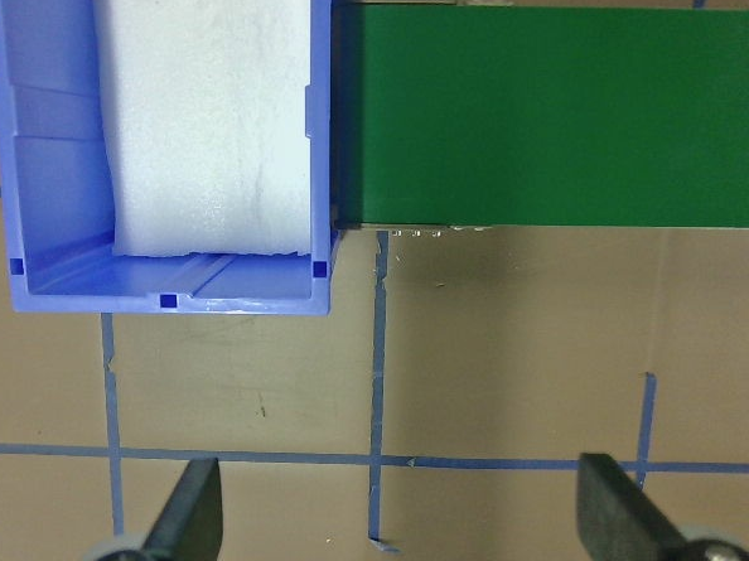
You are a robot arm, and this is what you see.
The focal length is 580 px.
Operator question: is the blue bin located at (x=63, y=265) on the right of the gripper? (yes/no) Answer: No.
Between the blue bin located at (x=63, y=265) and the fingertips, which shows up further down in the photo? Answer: The fingertips.
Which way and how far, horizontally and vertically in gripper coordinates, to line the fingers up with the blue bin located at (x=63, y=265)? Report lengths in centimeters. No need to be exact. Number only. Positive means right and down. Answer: [-21, -3]
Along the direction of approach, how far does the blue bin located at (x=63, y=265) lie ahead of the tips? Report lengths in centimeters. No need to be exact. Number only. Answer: 25
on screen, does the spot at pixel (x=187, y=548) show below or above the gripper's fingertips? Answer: Below.
